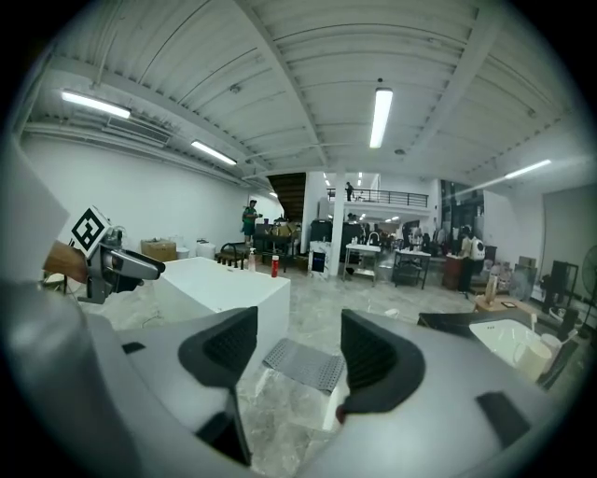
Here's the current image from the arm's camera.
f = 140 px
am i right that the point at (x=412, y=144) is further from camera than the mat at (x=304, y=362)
Yes
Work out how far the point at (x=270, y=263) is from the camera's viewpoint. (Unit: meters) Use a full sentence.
Measured from the camera, the point at (x=270, y=263) is 3.846 meters away.
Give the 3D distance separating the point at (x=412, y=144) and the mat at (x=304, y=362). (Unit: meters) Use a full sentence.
As the crow flies, the point at (x=412, y=144) to the mat at (x=304, y=362) is 3.759 meters.
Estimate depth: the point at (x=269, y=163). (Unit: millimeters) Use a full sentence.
Seen from the camera, the point at (x=269, y=163) lies at a depth of 3658 millimeters.
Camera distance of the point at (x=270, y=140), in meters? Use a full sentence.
The estimated depth of the point at (x=270, y=140) from the camera is 2.573 meters.
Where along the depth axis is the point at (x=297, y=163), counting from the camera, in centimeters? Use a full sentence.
Relative to the camera, the point at (x=297, y=163) sits at a depth of 358.6 centimeters.
